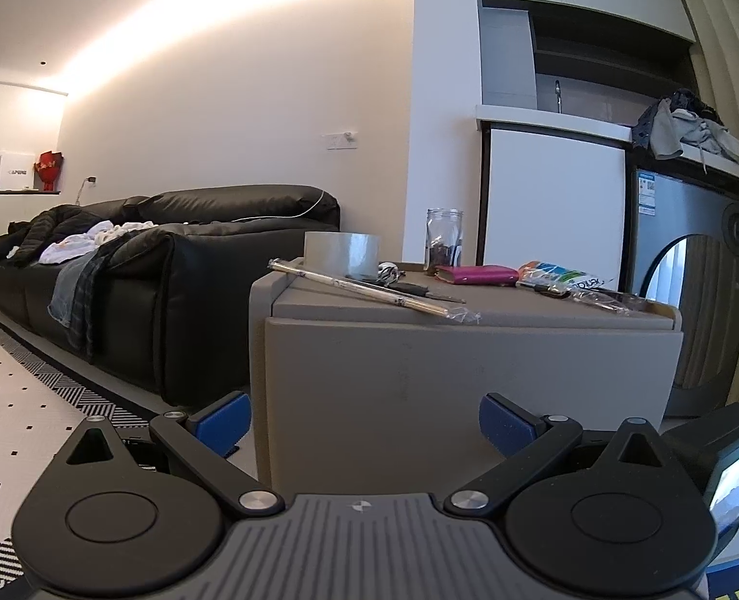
Is pixel (166, 282) less than 170 cm out from the lens? True or false?
Answer:
True
What is the direct line distance between pixel (405, 249) and the black sofa at (142, 273)? (in cm) A rough figure will do.
Answer:
Roughly 86 cm.
Depth to the black sofa at (142, 273), please. (in cm) A rough figure will do.
Answer:
Estimated at 81 cm.
Calculate the distance from pixel (166, 282) to pixel (315, 142). (in cm) A rough figure will do.
Answer:
It comes to 133 cm.
How far back from the lens is pixel (366, 13)? (in cm) A rough figure will do.
Answer:
Depth: 158 cm.
Camera-to-pixel (414, 57) range? (in cm) A rough figure will do.
Answer:
114 cm, roughly.
I'd like the distance from the camera to pixel (405, 249). (in cm) A rough figure will do.
Answer:
It's roughly 127 cm from the lens.
Would pixel (244, 224) be more than 200 cm from the camera in this shot? True or false?
Answer:
False
